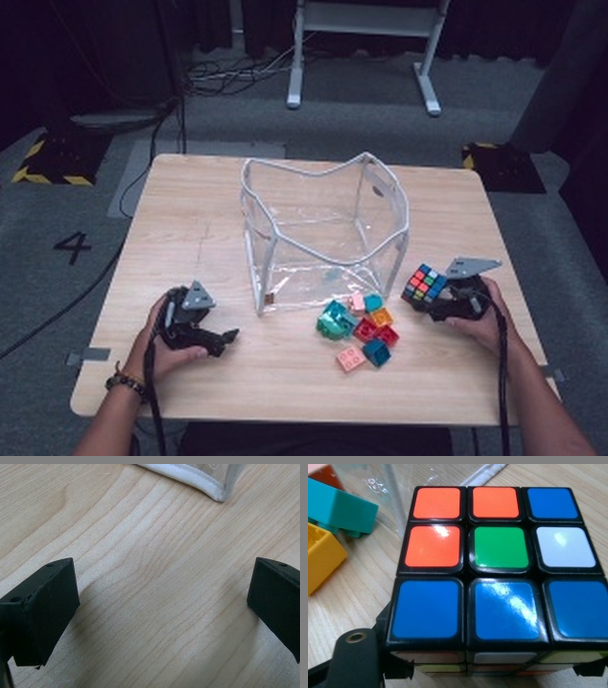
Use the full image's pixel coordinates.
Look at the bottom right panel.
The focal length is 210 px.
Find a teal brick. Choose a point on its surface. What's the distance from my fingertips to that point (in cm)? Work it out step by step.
Where the fingertips would meet: pixel (485, 591), depth ≈ 11.2 cm
Teal brick: pixel (327, 507), depth ≈ 10.4 cm
Forward = object depth - fingertip depth = 10.4 - 11.2 = -0.8 cm
Right of the fingertips ≈ -8.0 cm
Down from the fingertips ≈ -4.3 cm
Distance = √(forward² + right² + down²) = √((-0.8)² + (-8.0)² + (-4.3)²) = 9.1 cm
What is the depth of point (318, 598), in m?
0.112
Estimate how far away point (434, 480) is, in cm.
16.3
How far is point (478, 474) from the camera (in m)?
0.165
